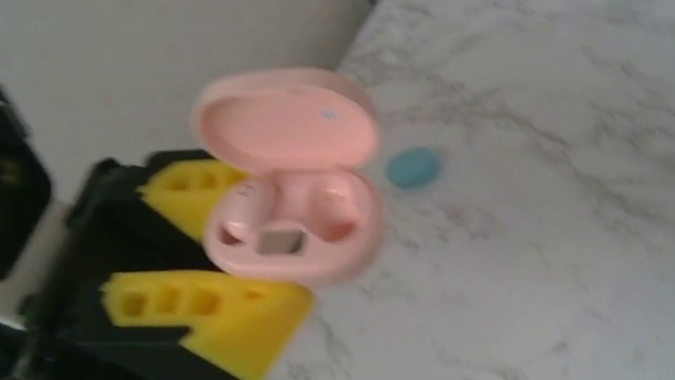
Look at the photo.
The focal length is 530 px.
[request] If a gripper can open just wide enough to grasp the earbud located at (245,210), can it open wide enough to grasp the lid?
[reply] no
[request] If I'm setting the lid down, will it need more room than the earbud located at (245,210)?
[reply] yes
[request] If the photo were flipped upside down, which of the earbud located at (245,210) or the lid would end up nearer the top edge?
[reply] the earbud
